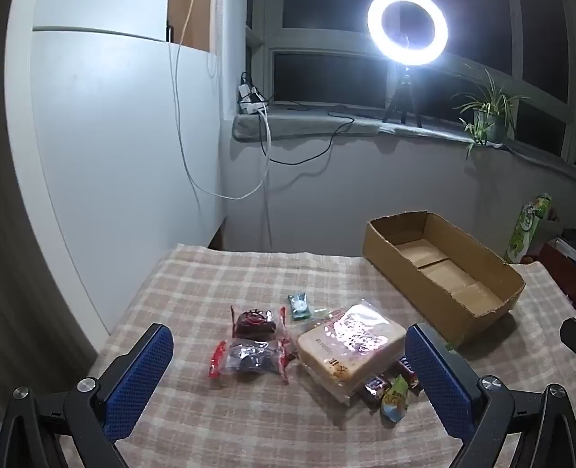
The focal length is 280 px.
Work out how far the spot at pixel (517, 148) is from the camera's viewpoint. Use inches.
27.9 in

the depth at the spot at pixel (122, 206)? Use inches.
13.9 in

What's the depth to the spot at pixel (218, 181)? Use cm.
80.1 cm

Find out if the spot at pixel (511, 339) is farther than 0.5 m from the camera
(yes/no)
no

